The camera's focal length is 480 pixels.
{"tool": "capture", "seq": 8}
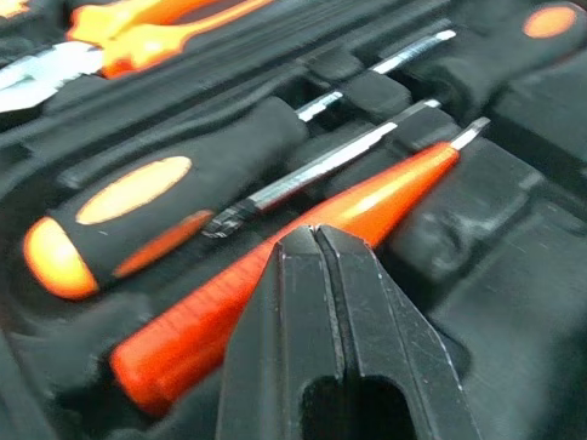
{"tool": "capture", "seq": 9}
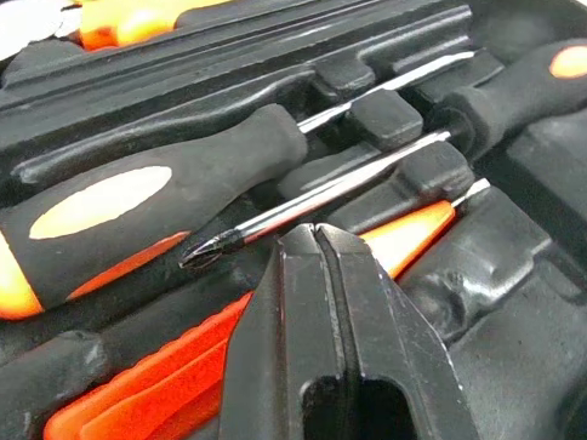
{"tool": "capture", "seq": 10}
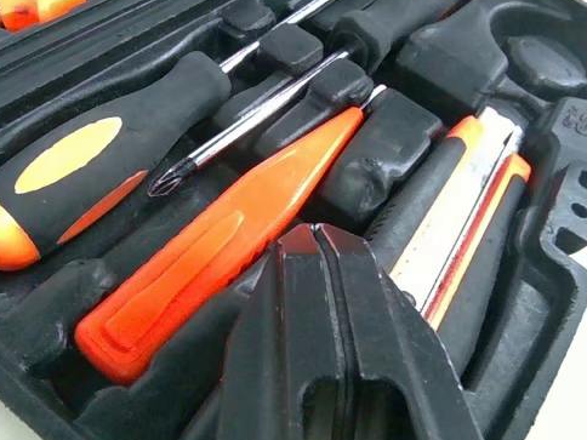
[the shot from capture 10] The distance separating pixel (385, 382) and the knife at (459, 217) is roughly 0.08 m.
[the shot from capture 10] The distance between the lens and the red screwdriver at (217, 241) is 0.11 m.
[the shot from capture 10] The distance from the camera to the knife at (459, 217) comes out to 0.13 m.
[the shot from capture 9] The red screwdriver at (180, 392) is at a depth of 0.08 m.
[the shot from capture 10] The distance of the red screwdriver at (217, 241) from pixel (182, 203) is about 0.02 m.
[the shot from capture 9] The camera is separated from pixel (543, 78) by 0.16 m.
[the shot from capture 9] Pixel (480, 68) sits 0.17 m from the camera.
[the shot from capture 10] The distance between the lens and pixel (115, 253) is 0.11 m.
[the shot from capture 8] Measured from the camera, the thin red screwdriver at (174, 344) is 0.09 m away.
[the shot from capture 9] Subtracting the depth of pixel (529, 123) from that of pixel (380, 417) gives -0.09 m.
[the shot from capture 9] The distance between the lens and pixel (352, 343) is 0.06 m.
